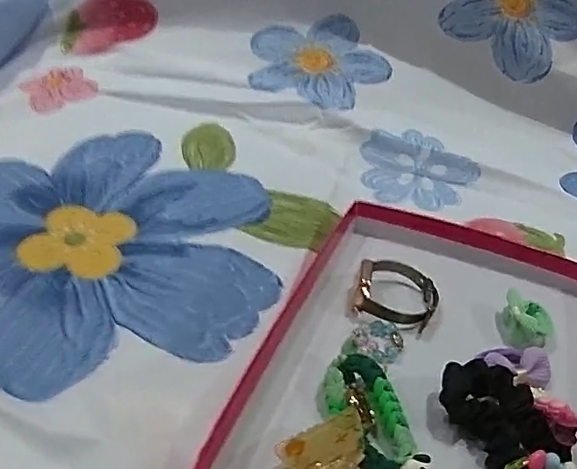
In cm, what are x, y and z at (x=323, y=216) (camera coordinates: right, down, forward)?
(2.7, -1.5, 43.1)

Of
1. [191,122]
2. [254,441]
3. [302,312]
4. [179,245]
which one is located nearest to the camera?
[254,441]

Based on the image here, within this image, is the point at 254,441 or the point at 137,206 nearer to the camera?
the point at 254,441

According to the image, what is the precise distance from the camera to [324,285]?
35.8cm

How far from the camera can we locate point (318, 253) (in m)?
0.360

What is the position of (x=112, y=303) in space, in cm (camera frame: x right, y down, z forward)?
(-10.7, 3.8, 31.7)

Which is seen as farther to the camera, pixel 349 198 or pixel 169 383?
pixel 349 198

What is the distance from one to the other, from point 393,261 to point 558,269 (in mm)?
139

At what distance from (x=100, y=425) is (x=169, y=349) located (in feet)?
0.205

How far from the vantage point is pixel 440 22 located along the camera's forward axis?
54.4 centimetres

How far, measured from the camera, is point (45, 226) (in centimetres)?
36.7

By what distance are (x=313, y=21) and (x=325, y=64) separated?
6.1 centimetres

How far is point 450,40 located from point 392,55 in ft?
0.215

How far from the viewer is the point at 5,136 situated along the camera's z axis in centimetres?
45.2

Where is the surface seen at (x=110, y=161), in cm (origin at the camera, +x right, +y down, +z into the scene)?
(-14.8, -6.7, 43.8)

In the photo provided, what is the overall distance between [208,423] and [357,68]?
42.1cm

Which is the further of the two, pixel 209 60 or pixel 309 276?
pixel 209 60

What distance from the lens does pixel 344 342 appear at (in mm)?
297

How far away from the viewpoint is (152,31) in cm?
58.3

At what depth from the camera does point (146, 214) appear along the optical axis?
0.389 m

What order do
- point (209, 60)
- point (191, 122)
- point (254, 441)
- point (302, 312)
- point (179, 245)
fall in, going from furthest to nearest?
point (209, 60), point (191, 122), point (179, 245), point (302, 312), point (254, 441)

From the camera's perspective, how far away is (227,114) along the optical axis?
1.691ft

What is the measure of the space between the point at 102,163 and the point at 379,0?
334 millimetres
